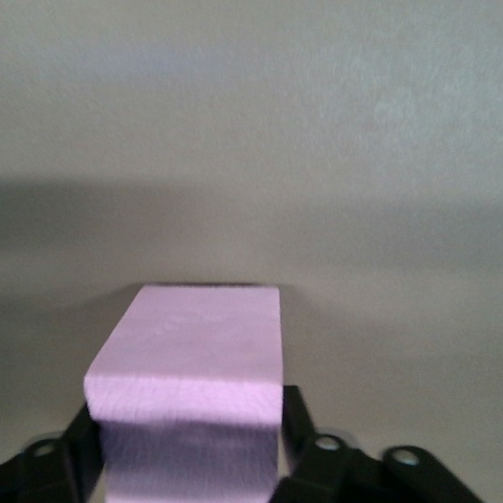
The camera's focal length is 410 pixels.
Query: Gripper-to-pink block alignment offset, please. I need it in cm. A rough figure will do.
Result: Left by 0 centimeters; up by 3 centimeters.
